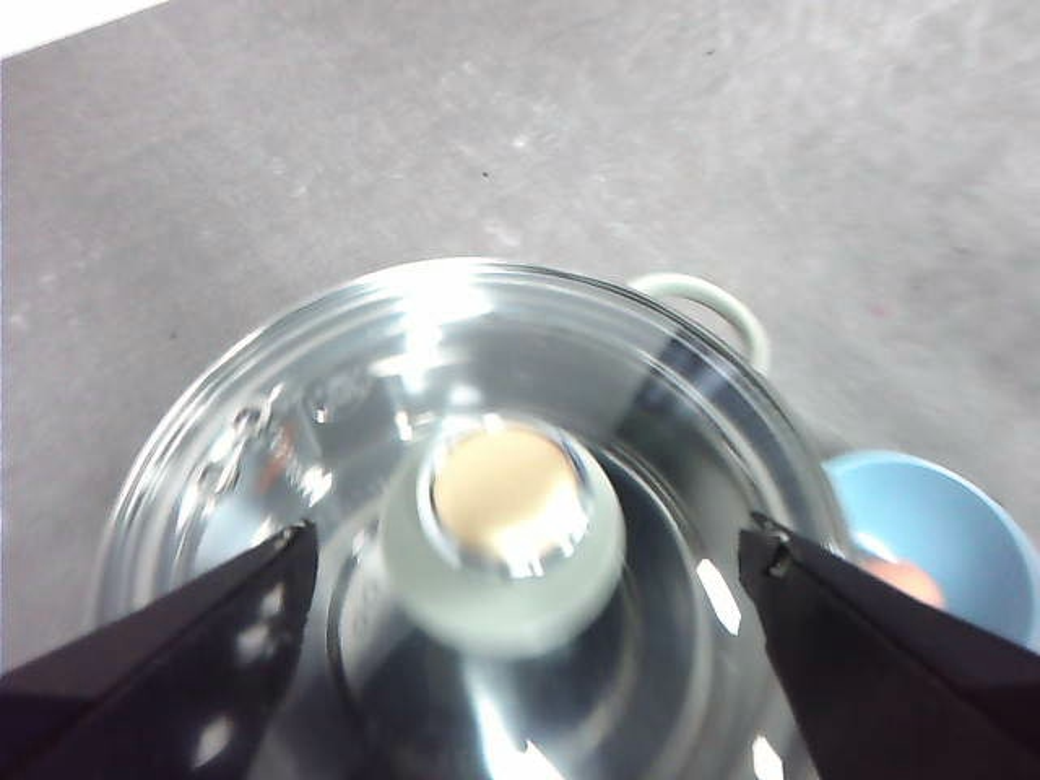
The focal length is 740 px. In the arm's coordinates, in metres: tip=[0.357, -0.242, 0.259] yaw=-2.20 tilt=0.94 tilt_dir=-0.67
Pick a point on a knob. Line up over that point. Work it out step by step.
Knob: at (504, 532)
Going straight down, the gripper lands at: (518, 653)
Offset right in the picture ≈ -0.004 m
Offset up in the picture ≈ 0.023 m
Picture right, in the arm's axes = (cos(yaw), sin(yaw)) = (cos(-2.20), sin(-2.20)) = (-0.589, -0.808)
Picture up, in the arm's axes = (-sin(yaw), cos(yaw)) = (0.808, -0.589)
Move = offset right · picture right + offset up · picture up = -0.004 · (-0.589, -0.808) + 0.023 · (0.808, -0.589) = (0.021, -0.010) m
Goal = tip + move = (0.357, -0.242) + (0.021, -0.010) = (0.378, -0.252) m
Length of the move = √(0.021² + (-0.010)²) = 0.023 m
Lined up to begin with (within 0.02 m)? 0.023 ≥ 0.02, so no
